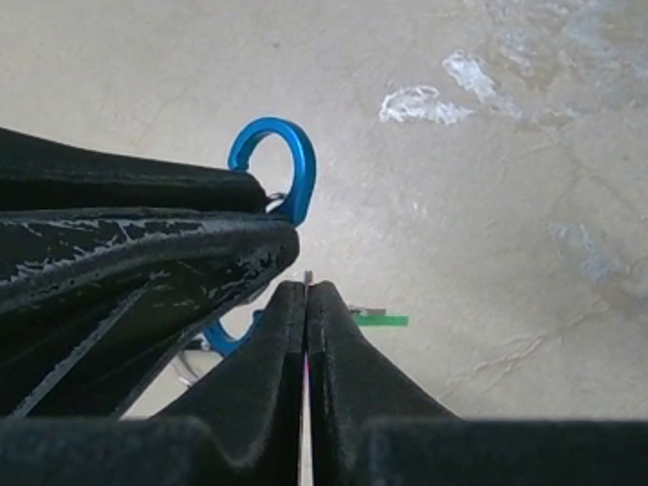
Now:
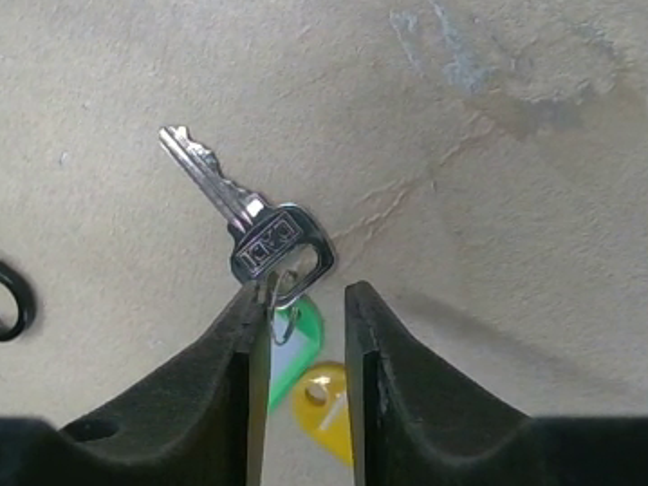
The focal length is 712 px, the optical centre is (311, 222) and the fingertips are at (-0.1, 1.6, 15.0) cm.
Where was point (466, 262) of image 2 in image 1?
[576, 401]
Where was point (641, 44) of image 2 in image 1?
out of view
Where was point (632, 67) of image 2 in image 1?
out of view
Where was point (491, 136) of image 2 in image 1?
[607, 313]
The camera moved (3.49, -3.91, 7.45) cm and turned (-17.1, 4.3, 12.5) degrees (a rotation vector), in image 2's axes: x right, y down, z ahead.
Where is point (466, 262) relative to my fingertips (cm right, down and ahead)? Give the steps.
Same point in image 1: (576, 401)
Lens distortion: small
Corrected for the turn = (576, 401) rotated by (17.1, -4.3, -12.5) degrees = (521, 132)
Shift in y = 132 - 262 = -130 px
Pixels from centre = 132 - 222 = -90 px
Depth = (focal length · move down - pixels from centre · move ahead) / shift = (712 · (-3.91) - (-90) · 7.45) / (-130) = (-2783.92 - (-670.5)) / (-130) = -2113.42 / (-130) = 16.3 cm
Right of the camera = (x - centre x) · depth / focal length = (466 - 311) · 16.3 / 712 = 3.5 cm
Down from the camera = (y - centre y) · depth / focal length = (262 - 222) · 16.3 / 712 = 0.9 cm
Offset = (right, down, depth) - fingertips = (3.5, 0.9, 16.3) - (-0.1, 1.6, 15.0) = (3.6, -0.7, 1.3) cm
If I closed now, would that point be between the fingertips? maybe
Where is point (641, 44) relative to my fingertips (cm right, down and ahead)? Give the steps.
Same point in image 1: out of view, so can't triangulate
Depth ≈ 13.9 cm
Right of the camera = (x - centre x) · depth / focal length = (641 - 311) · 13.9 / 712 = 6.4 cm
Down from the camera = (y - centre y) · depth / focal length = (44 - 222) · 13.9 / 712 = -3.5 cm
Offset = (right, down, depth) - fingertips = (6.4, -3.5, 13.9) - (-0.1, 1.6, 15.0) = (6.5, -5.1, -1.1) cm
If I closed now, would that point be between the fingertips? no
